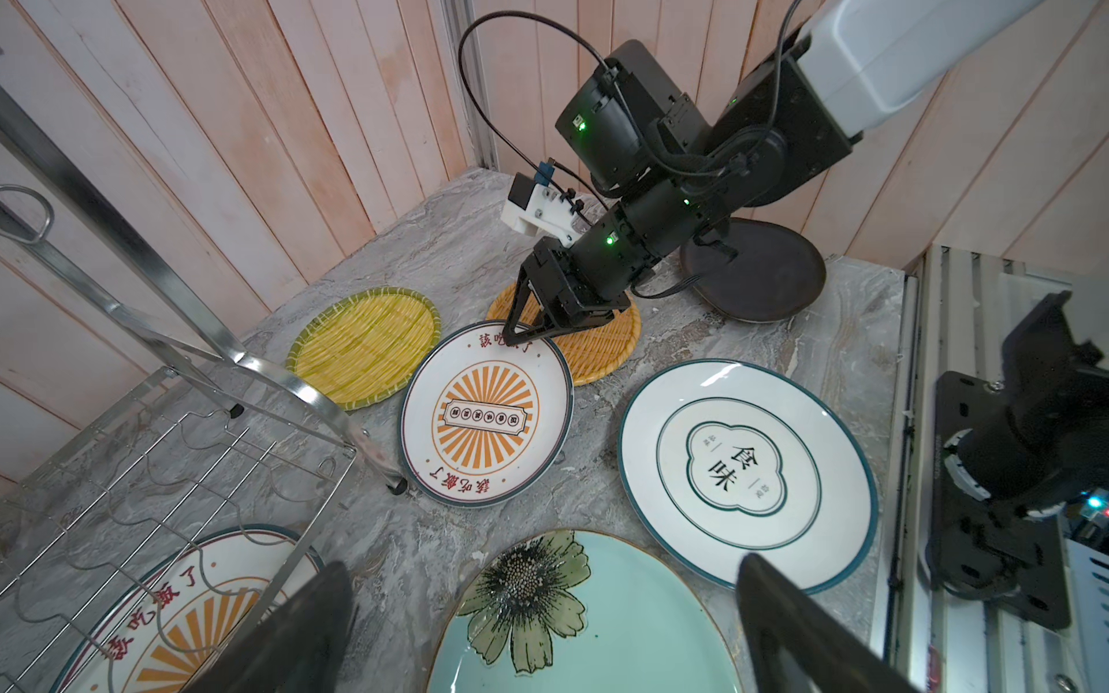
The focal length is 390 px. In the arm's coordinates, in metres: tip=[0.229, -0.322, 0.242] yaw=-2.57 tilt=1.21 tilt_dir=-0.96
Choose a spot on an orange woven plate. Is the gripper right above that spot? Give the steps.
Orange woven plate: pixel (605, 354)
Where the gripper would land: (580, 674)
Offset right in the picture ~ 0.045 m
Offset up in the picture ~ 0.254 m
Picture right, in the arm's axes = (cos(yaw), sin(yaw)) = (cos(-2.57), sin(-2.57)) = (-0.841, -0.541)
Picture up, in the arm's axes = (-sin(yaw), cos(yaw)) = (0.541, -0.841)
Move = offset right * picture right + offset up * picture up = 0.045 * (-0.841, -0.541) + 0.254 * (0.541, -0.841) = (0.100, -0.238) m
Goal = tip + move = (0.229, -0.322) + (0.100, -0.238) = (0.329, -0.560) m
Length of the move = sqrt(0.100**2 + (-0.238)**2) = 0.258 m
Lined up (within 0.02 m)? 0.258 >= 0.02, so no
